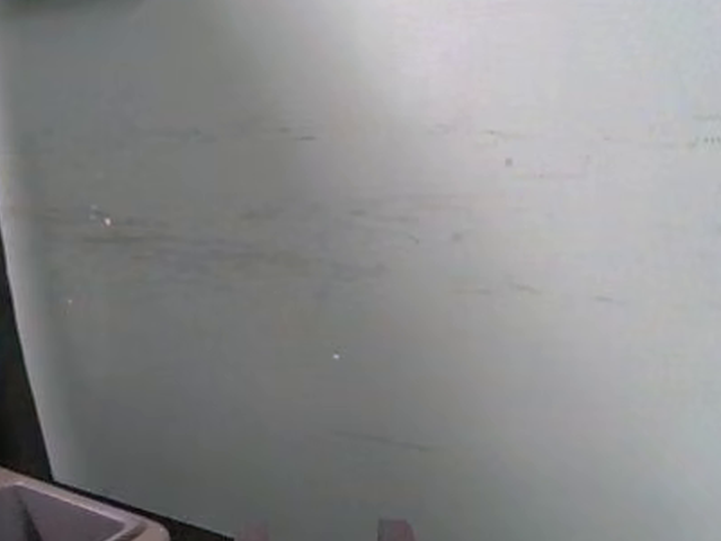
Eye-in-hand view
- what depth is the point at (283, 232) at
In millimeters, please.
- approx. 768 millimeters
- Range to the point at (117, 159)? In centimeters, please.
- approx. 84.3 centimeters
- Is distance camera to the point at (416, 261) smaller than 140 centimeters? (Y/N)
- Y
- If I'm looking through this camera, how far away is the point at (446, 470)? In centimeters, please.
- approx. 74.4 centimeters
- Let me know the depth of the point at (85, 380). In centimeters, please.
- approx. 94.7 centimeters
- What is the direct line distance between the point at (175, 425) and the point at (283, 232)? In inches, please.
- approx. 12.3 inches
